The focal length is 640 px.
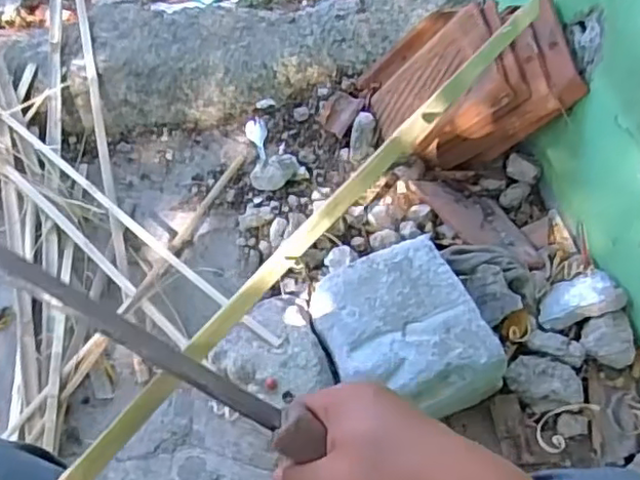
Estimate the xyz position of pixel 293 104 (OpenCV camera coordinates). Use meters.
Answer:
(-0.047, -0.243, 1.149)

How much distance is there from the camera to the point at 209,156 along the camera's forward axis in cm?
110.4

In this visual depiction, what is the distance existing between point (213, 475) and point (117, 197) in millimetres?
470

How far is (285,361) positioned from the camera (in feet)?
2.71

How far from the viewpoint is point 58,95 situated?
3.528ft

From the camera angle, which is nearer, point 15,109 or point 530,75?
point 530,75

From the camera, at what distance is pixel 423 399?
2.597 ft

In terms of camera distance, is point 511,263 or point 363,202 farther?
point 363,202

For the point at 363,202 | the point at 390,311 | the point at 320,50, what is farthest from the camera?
the point at 320,50

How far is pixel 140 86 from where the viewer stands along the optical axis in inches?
44.07

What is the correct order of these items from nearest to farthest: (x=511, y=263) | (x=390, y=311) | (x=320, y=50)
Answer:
1. (x=390, y=311)
2. (x=511, y=263)
3. (x=320, y=50)

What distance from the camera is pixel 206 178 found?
3.528ft

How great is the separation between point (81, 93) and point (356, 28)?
1.653 feet

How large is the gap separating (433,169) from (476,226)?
0.445ft

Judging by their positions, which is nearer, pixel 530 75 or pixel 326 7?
pixel 530 75

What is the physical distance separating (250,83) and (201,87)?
0.09m

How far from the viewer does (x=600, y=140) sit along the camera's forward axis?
34.57 inches

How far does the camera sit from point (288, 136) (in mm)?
1119

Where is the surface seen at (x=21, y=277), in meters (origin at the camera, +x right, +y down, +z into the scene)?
(-0.170, 0.021, 0.365)

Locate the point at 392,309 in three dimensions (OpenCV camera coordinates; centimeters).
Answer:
(9.3, 8.9, 82.9)

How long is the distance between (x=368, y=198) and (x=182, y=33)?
18.89 inches

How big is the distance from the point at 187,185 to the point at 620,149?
0.65 metres

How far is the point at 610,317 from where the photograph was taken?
33.23 inches
